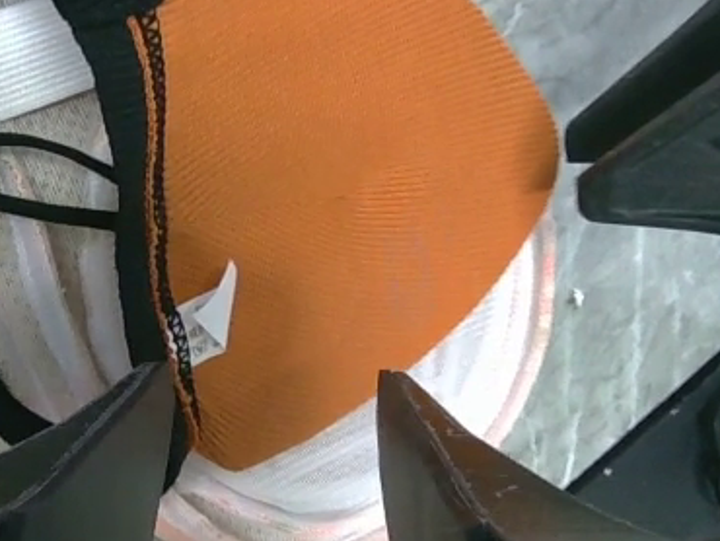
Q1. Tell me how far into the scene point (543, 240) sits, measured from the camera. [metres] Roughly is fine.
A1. 0.26

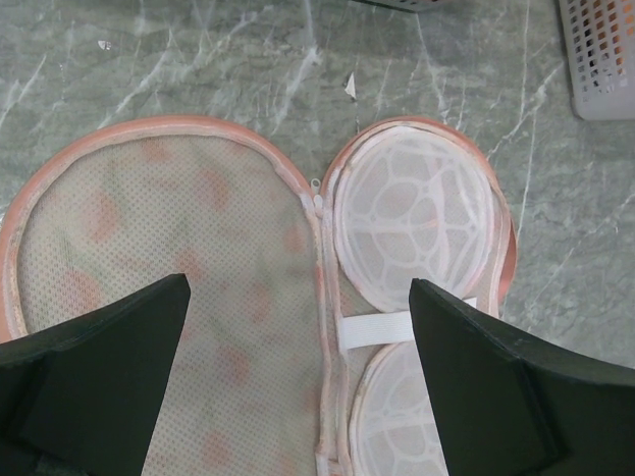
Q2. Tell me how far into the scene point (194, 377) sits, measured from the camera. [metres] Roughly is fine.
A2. 0.25

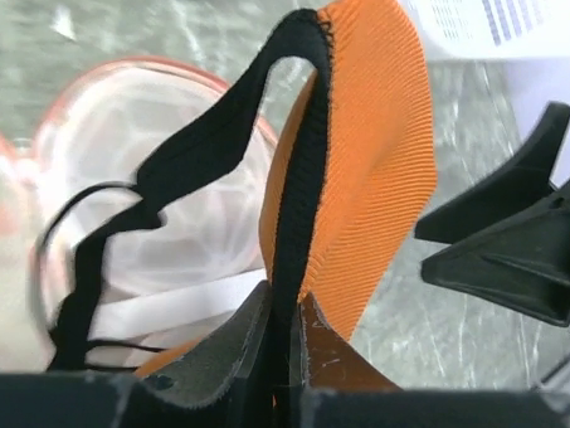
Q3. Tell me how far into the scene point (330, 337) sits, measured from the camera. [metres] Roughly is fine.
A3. 0.10

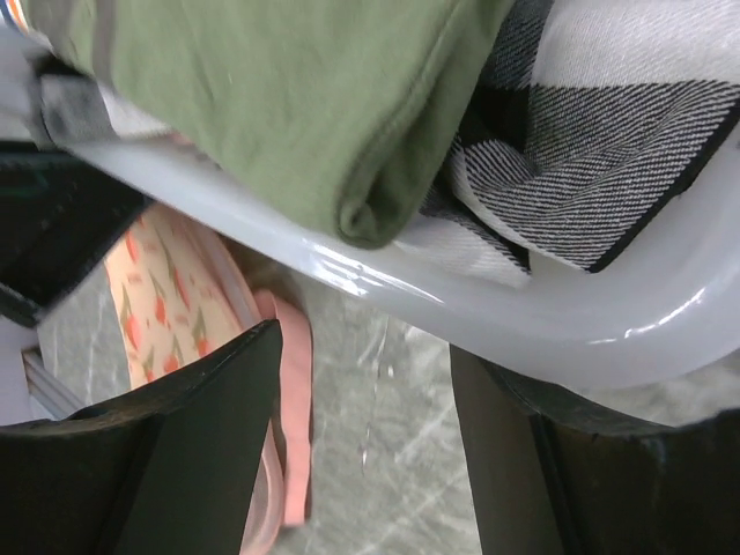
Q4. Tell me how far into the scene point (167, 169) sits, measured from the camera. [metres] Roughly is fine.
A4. 0.15

